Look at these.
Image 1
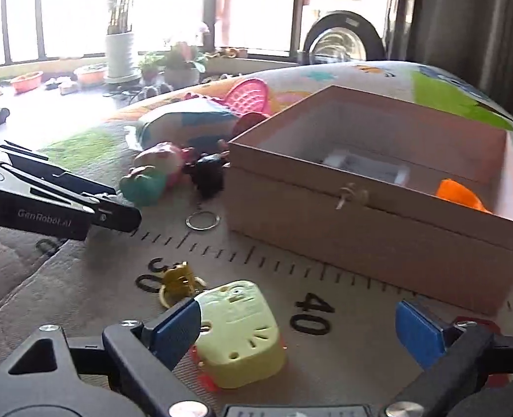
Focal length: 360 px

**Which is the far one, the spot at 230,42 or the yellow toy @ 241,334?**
the spot at 230,42

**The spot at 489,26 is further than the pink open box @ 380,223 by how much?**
416 mm

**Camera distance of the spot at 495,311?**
187 mm

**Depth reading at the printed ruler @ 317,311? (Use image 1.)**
204 mm

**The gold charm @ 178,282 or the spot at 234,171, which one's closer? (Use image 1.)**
the gold charm @ 178,282

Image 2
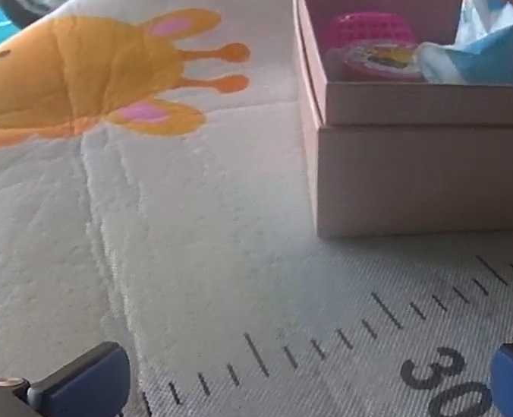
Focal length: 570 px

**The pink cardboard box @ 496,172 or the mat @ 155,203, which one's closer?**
the pink cardboard box

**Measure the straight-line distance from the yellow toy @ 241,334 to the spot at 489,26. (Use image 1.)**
822 mm

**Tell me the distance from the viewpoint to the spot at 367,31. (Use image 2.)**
324 mm

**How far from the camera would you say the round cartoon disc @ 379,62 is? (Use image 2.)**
240 mm

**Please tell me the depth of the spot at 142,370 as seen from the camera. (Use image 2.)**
181 mm

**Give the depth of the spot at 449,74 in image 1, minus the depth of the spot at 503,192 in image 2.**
426 mm

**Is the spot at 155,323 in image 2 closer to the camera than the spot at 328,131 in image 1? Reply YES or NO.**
YES

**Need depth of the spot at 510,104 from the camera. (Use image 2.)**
194 mm

